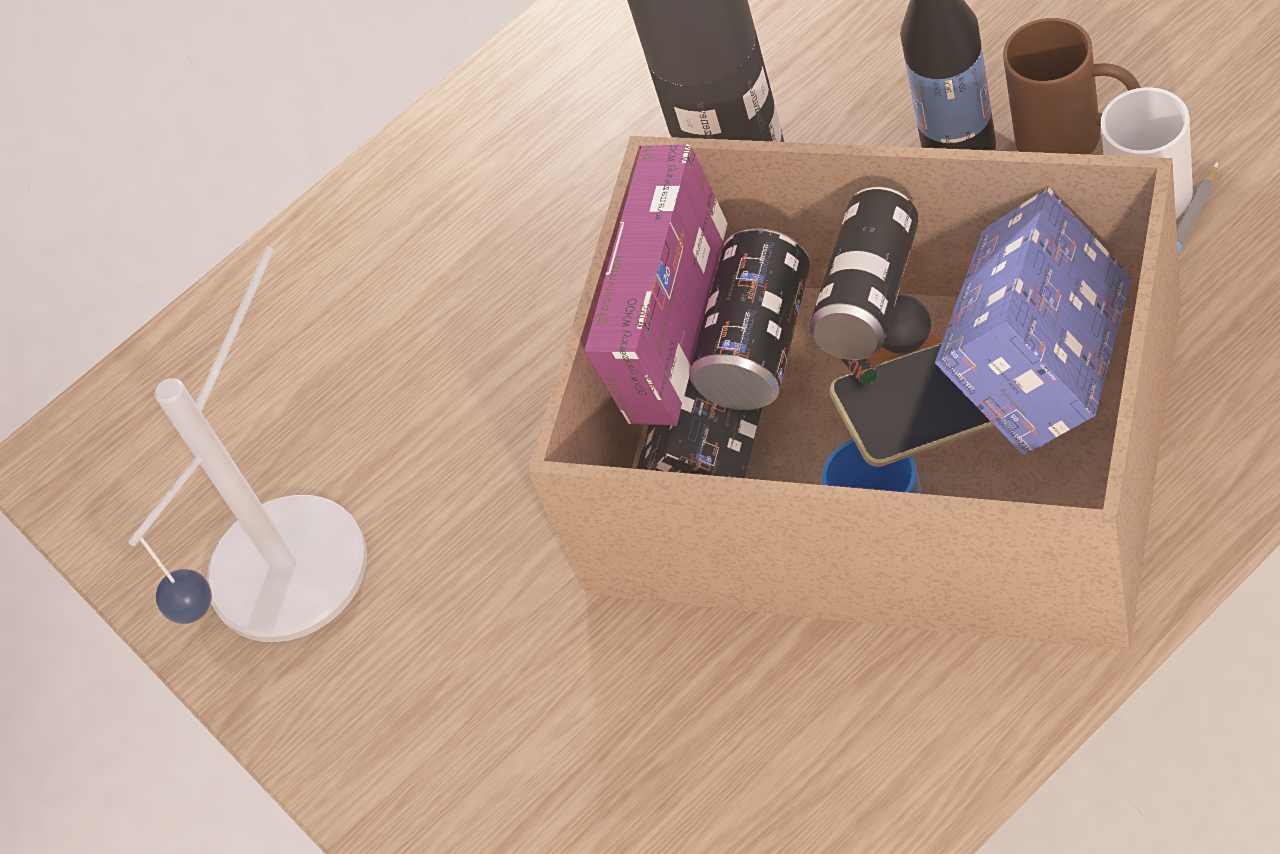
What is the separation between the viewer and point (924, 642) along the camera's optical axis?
1683 mm

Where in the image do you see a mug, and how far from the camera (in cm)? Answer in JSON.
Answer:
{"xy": [1059, 101], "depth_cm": 183.1}

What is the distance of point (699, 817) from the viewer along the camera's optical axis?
5.400ft

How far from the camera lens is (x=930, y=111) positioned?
1.858 meters

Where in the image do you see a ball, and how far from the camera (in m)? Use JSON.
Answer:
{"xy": [184, 596], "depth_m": 1.694}

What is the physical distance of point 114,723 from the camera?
277.9 centimetres

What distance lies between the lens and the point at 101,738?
2771mm

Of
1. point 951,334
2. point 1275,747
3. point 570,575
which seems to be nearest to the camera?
point 951,334

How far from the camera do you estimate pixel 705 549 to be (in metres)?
1.666

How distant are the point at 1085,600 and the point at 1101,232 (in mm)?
293

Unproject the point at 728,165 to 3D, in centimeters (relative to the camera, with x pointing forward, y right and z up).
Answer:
(177.1, 6.6, 19.5)

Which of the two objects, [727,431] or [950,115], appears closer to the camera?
[727,431]

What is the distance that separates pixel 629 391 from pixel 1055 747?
0.381m

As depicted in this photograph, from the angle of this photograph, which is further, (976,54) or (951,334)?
(976,54)

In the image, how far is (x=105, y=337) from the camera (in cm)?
312.2

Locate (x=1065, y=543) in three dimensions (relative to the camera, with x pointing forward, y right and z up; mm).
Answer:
(1544, 276, -76)

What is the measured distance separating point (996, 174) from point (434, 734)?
57.4 cm

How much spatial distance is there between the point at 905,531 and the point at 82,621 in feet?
5.105

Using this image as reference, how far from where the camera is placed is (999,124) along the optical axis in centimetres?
193.3
